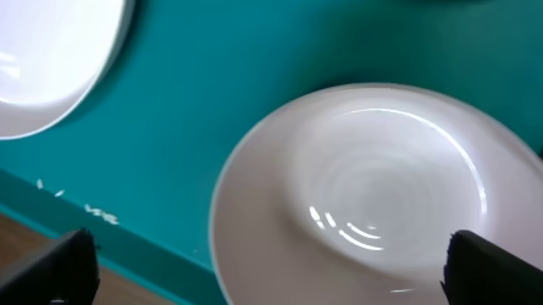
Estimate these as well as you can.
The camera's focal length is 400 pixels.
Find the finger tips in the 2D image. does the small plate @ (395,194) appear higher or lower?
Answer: Higher.
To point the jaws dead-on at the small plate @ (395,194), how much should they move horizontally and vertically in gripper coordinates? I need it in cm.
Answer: Right by 5.4 cm, down by 3.5 cm.
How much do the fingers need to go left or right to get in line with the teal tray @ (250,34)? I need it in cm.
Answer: Left by 0.9 cm.
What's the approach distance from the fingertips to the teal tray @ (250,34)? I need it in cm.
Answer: 10.4 cm.
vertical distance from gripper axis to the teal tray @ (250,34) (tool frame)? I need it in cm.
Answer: Up by 2.6 cm.
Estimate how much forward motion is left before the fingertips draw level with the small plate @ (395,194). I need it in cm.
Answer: 6.9 cm.
